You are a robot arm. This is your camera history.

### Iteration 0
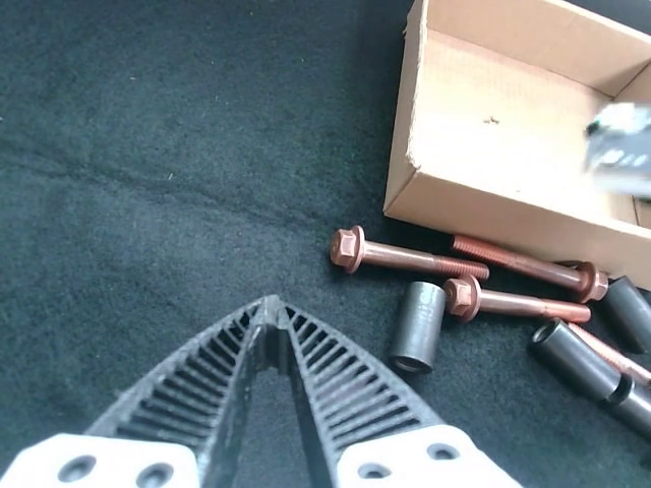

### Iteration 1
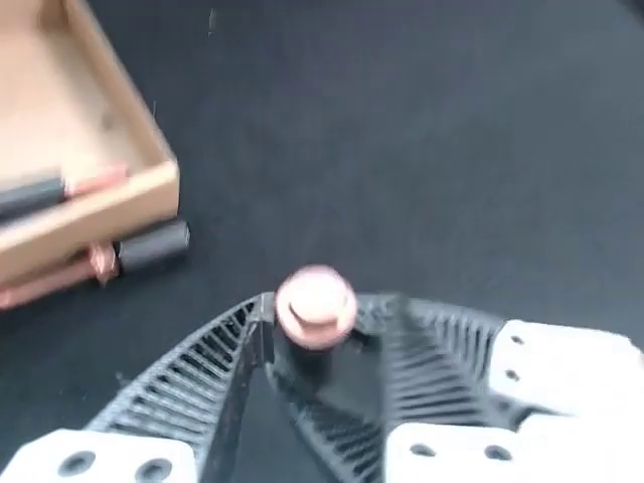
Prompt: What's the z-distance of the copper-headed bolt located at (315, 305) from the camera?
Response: about 0.118 m

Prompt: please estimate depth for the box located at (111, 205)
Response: about 0.206 m

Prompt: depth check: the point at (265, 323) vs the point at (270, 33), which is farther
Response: the point at (270, 33)

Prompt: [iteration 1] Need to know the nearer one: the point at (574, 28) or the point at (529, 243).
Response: the point at (529, 243)

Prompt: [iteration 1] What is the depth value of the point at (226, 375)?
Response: about 0.097 m

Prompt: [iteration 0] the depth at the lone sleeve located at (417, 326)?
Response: about 0.176 m

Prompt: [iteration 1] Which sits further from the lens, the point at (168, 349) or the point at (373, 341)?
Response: the point at (168, 349)

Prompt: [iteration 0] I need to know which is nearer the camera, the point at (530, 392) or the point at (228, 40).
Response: the point at (530, 392)

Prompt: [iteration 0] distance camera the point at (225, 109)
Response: about 0.221 m

